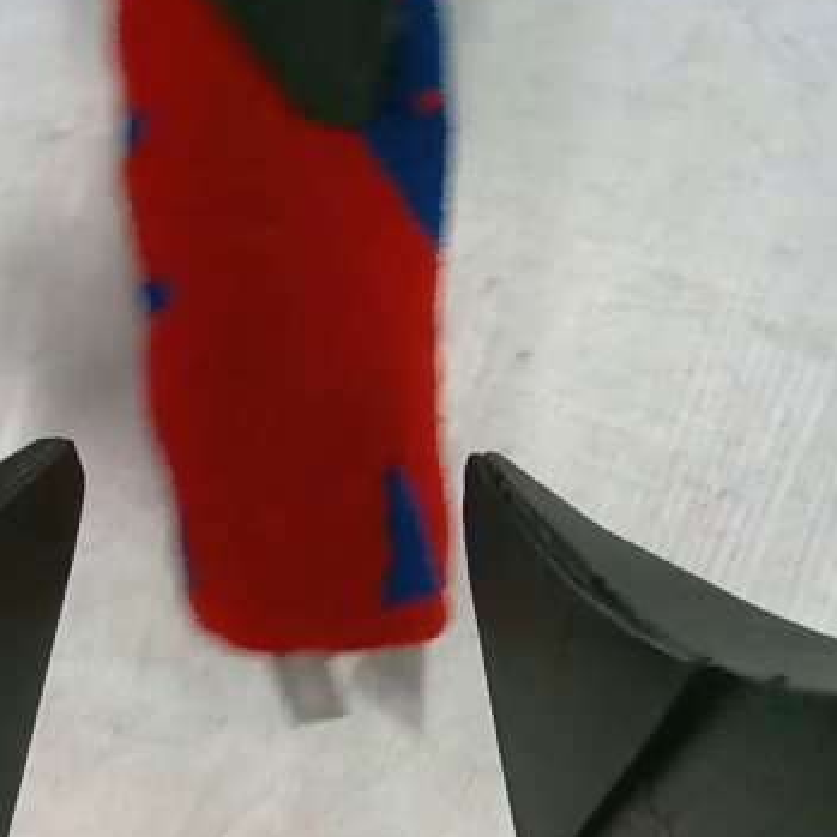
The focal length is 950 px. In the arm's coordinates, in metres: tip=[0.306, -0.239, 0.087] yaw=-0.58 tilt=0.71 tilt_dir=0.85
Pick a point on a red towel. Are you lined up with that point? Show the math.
Red towel: pixel (286, 229)
Where the gripper would land if lowered vertically: (260, 442)
Offset right in the picture ≈ 0.005 m
Offset up in the picture ≈ 0.037 m
Picture right, in the arm's axes = (cos(yaw), sin(yaw)) = (cos(-0.58), sin(-0.58)) = (0.836, -0.548)
Picture up, in the arm's axes = (-sin(yaw), cos(yaw)) = (0.548, 0.836)
Move = offset right × picture right + offset up × picture up = 0.005 × (0.836, -0.548) + 0.037 × (0.548, 0.836) = (0.024, 0.028) m
New position = tip + move = (0.306, -0.239) + (0.024, 0.028) = (0.330, -0.211) m
Length of the move = √(0.024² + 0.028²) = 0.037 m
Lined up (within 0.02 m)? 0.037 ≥ 0.02, so no
